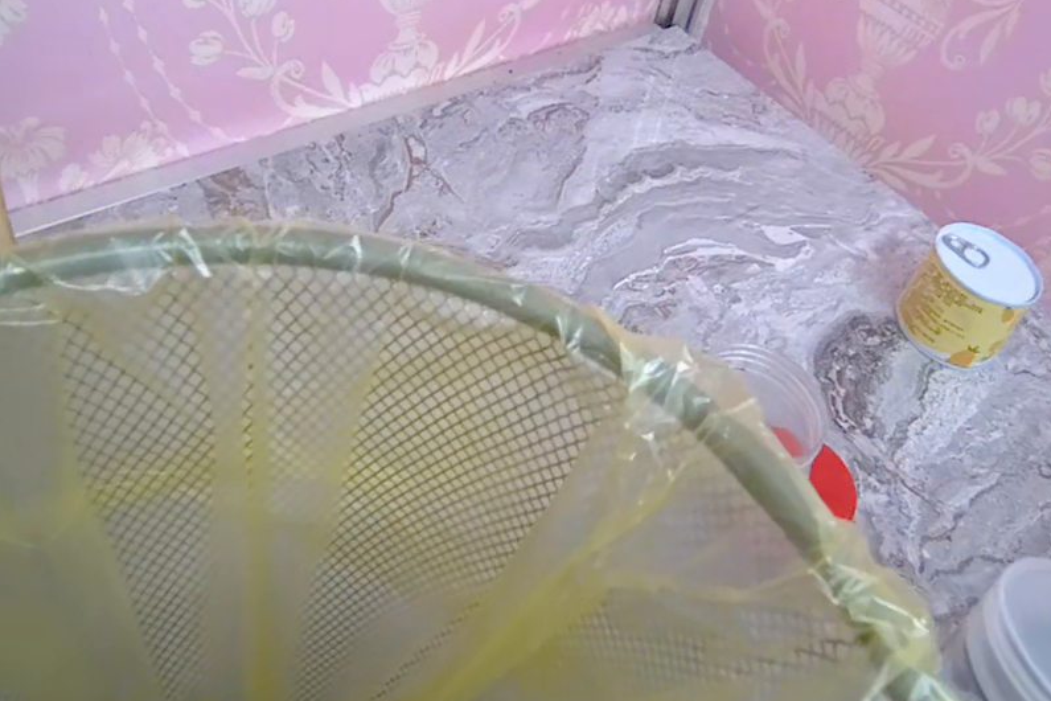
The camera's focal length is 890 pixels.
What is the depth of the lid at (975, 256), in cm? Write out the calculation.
Actual span ~ 7.6 cm
Opposite edges: (939, 233), (1039, 296)
Span in pixels = sqrt((1039 - 939)**2 + (296 - 233)**2) = 118 px
Depth = focal length * actual span / span in pixels = 890 * 7.6 / 118 = 57.3 cm
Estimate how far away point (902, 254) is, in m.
0.70
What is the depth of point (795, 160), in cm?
75.6
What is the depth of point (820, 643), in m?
0.16
